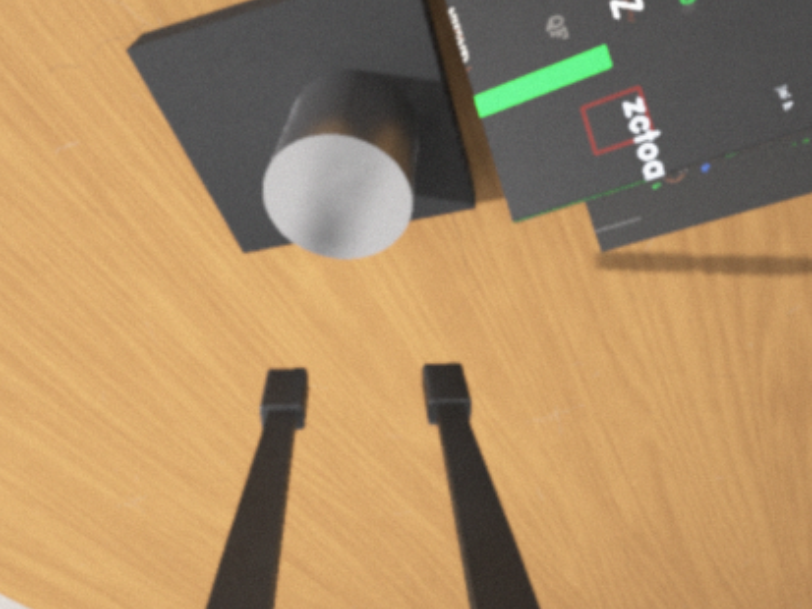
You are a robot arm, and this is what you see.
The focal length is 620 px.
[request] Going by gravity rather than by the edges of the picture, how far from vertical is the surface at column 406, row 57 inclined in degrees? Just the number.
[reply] 90
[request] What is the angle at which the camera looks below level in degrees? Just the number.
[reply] 46
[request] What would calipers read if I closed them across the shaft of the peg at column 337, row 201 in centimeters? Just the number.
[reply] 3.9
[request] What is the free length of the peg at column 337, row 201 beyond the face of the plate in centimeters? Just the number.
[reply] 3.7
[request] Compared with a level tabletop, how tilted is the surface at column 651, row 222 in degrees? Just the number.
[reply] 0
